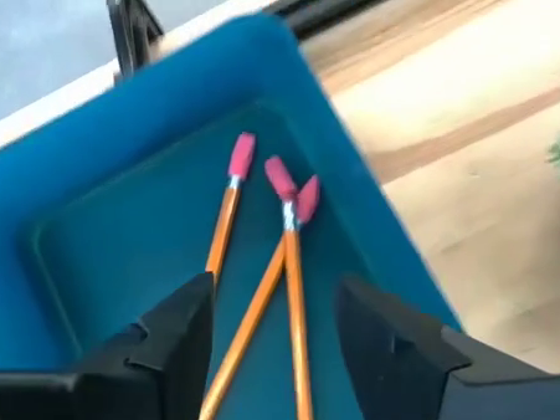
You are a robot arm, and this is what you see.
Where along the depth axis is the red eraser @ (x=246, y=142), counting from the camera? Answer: 22.6 cm.
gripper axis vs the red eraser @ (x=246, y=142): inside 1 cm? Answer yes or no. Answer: No.
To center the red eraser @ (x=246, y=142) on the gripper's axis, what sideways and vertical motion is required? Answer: Left by 1.0 cm, then up by 2.0 cm.
